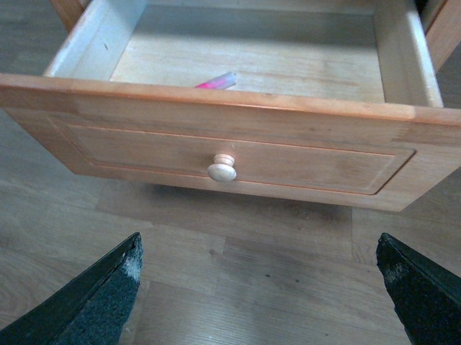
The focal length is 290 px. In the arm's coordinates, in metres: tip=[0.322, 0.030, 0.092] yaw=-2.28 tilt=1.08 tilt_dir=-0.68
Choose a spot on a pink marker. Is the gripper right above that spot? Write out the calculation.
Pink marker: at (216, 80)
Where the gripper would land: (247, 328)
Gap right in the image ~ -0.033 m
Gap up in the image ~ 0.249 m
Image right, in the arm's axes = (cos(yaw), sin(yaw)) = (cos(-2.28), sin(-2.28)) = (-0.651, -0.759)
Image up, in the arm's axes = (-sin(yaw), cos(yaw)) = (0.759, -0.651)
Move = gap right * image right + gap up * image up = -0.033 * (-0.651, -0.759) + 0.249 * (0.759, -0.651) = (0.210, -0.137) m
Target = tip + move = (0.322, 0.030) + (0.210, -0.137) = (0.532, -0.107) m
Length of the move = sqrt(0.210**2 + (-0.137)**2) = 0.251 m
Lined up (within 0.02 m)? 0.251 >= 0.02, so no
